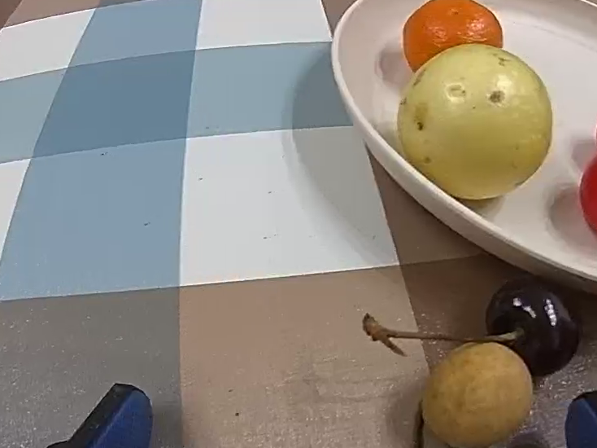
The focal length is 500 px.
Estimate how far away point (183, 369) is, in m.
0.142
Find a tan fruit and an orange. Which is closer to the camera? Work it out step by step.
Tan fruit: pixel (477, 398), depth ≈ 11.8 cm
Orange: pixel (442, 24), depth ≈ 20.8 cm
Compare the depths: 11.8 < 20.8
Closer: tan fruit
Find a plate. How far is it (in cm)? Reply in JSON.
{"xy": [595, 56], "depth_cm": 27.3}
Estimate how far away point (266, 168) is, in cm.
19.5
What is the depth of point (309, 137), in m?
0.209
